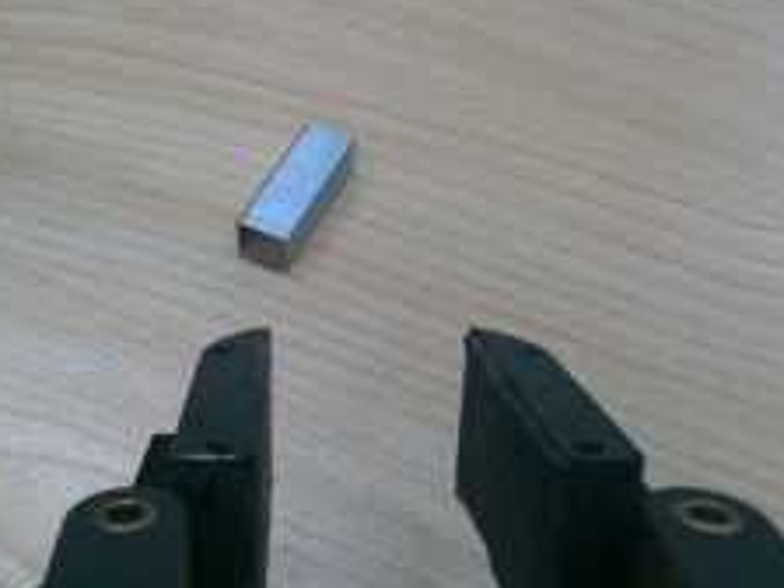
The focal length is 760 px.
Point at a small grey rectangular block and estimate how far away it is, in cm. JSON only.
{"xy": [299, 190], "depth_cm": 16.7}
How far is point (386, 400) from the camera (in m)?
0.150
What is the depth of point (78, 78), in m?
0.203
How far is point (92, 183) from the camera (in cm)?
18.2
